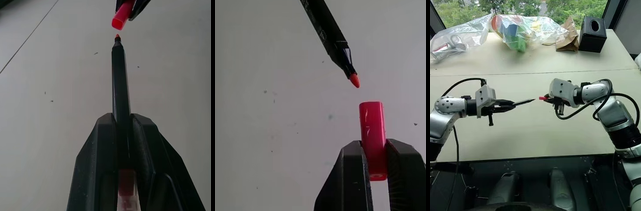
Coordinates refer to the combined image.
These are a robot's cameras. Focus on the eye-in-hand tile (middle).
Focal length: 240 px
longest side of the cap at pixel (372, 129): 3.4 centimeters.
